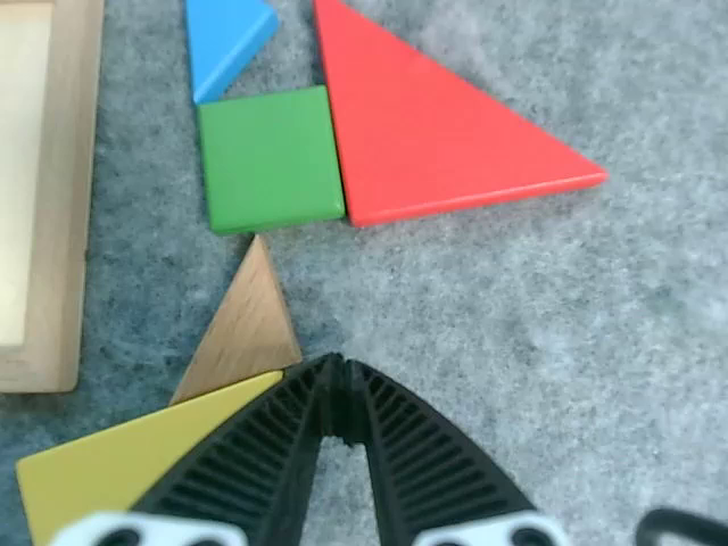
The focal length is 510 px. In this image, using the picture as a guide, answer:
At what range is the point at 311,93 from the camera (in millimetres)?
140

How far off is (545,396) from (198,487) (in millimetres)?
91

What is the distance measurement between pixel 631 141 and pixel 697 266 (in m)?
0.039

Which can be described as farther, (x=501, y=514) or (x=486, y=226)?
(x=486, y=226)

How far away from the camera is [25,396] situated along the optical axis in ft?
0.447

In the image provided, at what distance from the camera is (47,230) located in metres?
0.138

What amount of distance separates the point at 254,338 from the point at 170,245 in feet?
0.124

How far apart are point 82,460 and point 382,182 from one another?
3.78 inches

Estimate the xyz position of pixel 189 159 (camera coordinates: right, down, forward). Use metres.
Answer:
(-0.053, -0.032, 0.145)

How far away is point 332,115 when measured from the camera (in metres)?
0.139

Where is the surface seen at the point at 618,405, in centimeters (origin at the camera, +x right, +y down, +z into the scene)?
(6.3, 3.5, 13.5)

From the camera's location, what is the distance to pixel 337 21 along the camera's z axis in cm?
14.3

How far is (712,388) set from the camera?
136 mm

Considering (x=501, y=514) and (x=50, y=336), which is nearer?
(x=501, y=514)

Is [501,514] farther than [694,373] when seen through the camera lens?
No

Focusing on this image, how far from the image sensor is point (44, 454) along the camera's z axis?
0.117m

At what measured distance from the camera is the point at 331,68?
14.1cm

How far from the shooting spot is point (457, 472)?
88mm

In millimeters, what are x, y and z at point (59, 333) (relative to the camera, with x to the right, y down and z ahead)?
(-80, 15, 130)

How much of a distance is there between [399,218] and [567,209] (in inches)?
1.85

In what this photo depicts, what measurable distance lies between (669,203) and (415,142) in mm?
72
